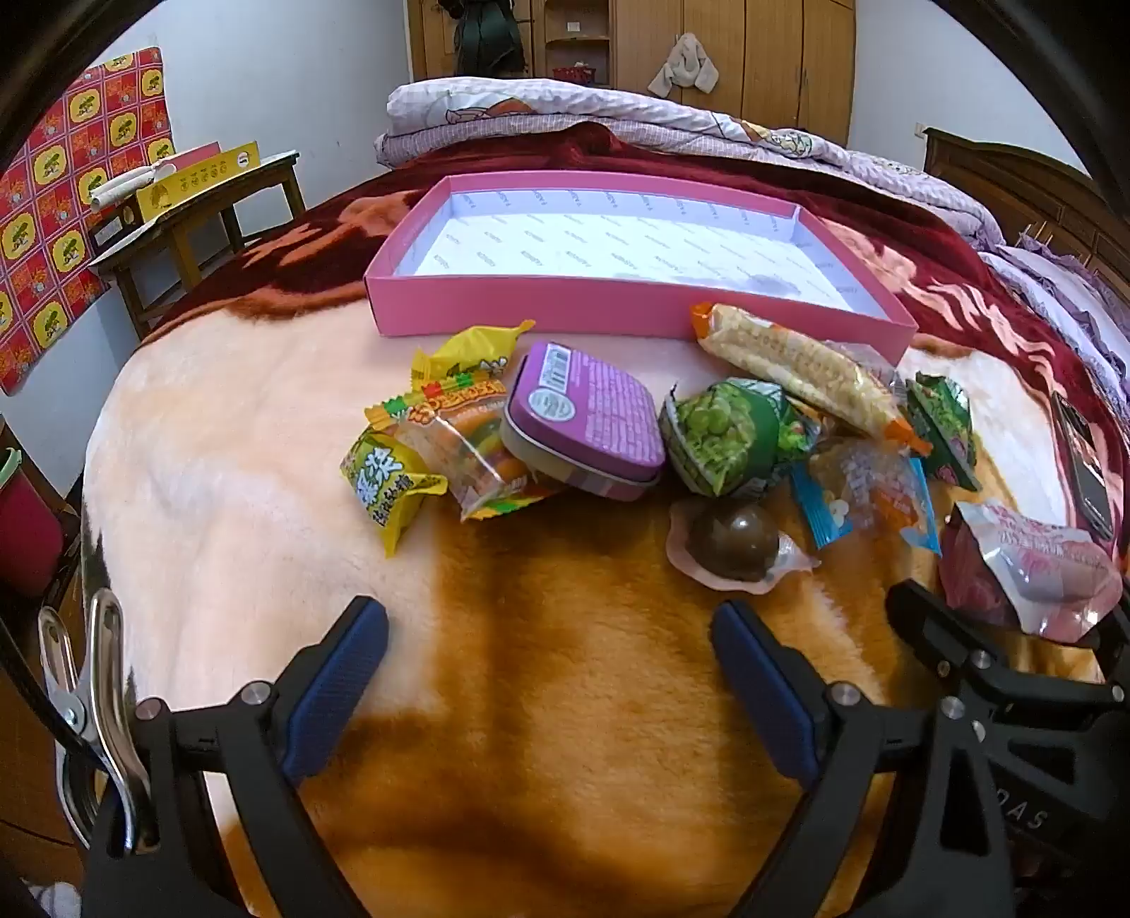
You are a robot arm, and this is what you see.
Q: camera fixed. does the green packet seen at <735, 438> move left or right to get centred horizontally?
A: left
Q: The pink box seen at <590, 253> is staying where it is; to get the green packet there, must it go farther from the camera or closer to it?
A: farther
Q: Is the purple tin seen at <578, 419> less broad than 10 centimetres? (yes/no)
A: yes
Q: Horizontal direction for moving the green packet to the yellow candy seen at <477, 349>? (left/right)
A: left
